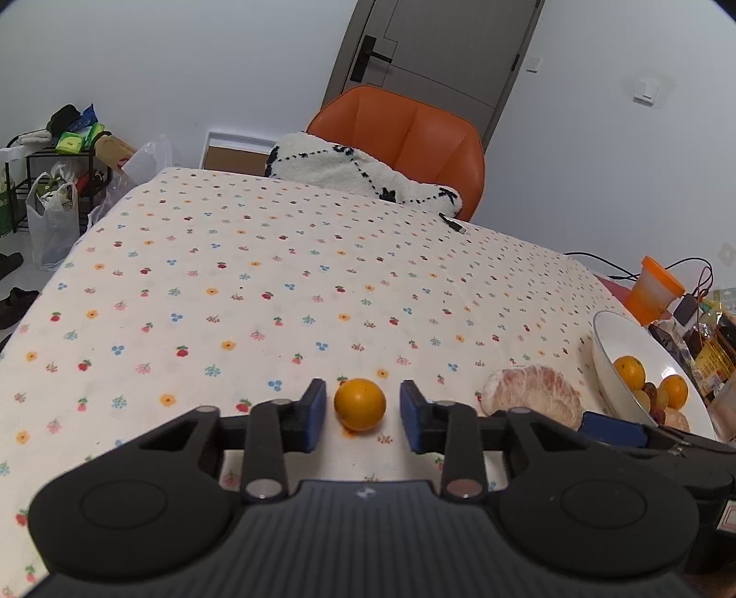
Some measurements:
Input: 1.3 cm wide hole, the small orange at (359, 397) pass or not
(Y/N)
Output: N
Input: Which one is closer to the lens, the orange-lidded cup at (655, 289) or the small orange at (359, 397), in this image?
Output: the small orange
